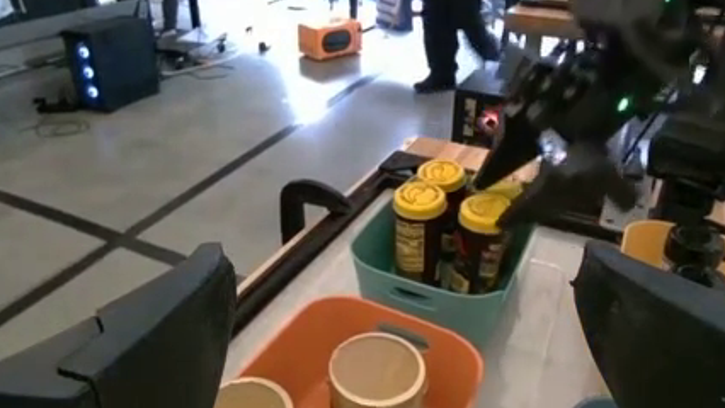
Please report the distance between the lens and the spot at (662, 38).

1.2 ft

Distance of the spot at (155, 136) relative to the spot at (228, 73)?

3.7 ft

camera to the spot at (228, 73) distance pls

13.0 ft

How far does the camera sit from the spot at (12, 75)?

11.5 ft

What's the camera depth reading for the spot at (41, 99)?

11.2 ft

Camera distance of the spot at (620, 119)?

1.4 ft

